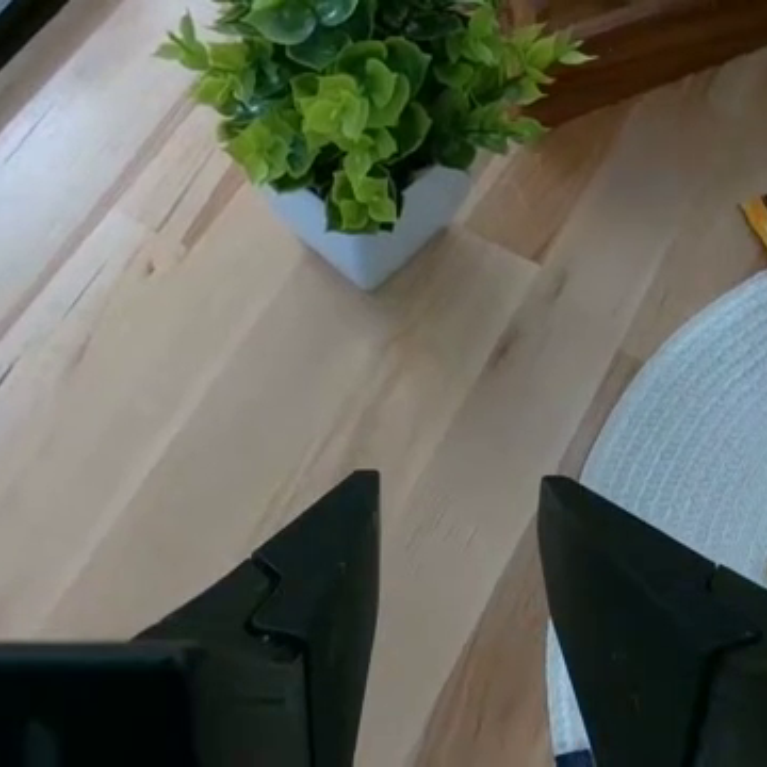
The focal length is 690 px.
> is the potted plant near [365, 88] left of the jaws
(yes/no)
yes
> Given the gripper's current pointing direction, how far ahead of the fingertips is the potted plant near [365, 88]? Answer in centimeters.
9.5 cm
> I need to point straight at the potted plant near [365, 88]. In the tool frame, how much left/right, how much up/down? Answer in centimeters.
left by 2.2 cm, up by 6.8 cm
